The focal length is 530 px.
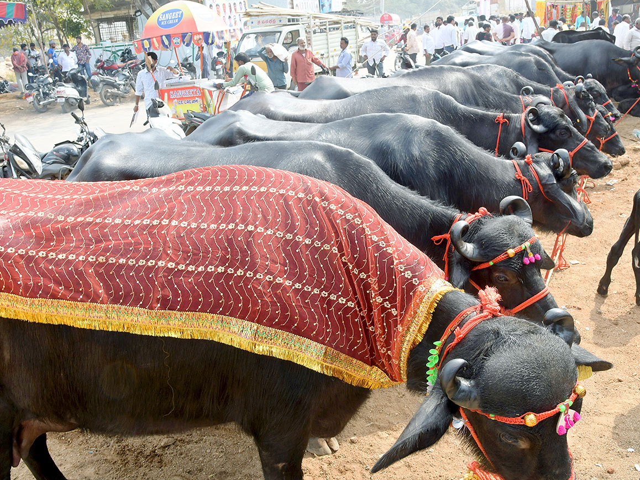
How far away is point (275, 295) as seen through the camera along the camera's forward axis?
6.99 feet

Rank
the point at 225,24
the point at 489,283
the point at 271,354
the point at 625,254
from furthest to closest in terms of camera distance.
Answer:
the point at 225,24 → the point at 625,254 → the point at 489,283 → the point at 271,354

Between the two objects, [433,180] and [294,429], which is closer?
[294,429]

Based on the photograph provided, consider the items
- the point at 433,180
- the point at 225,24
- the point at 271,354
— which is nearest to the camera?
the point at 271,354

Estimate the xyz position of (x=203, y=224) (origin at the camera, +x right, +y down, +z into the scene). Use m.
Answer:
(-0.49, -0.07, 2.25)

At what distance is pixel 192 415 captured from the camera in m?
2.39

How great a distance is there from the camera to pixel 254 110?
20.7 feet

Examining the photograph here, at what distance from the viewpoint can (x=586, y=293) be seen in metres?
4.83

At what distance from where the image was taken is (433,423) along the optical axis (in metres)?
1.92

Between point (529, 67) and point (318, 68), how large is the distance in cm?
761

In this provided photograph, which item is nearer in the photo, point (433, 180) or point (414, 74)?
point (433, 180)

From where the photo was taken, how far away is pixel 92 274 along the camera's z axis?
219 centimetres

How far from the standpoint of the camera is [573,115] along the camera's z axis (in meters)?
7.19

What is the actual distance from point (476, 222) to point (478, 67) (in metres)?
5.62

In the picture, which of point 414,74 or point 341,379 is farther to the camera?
point 414,74

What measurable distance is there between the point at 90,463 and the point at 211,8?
46.6 feet

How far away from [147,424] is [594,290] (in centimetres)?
412

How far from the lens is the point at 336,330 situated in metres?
2.17

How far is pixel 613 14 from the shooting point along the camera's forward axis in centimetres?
2671

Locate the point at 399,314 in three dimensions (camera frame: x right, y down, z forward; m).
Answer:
(0.32, 0.30, 2.15)

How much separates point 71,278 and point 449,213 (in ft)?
7.00

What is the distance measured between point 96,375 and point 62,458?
1523 millimetres

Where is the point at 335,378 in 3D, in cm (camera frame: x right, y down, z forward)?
(7, 59, 227)
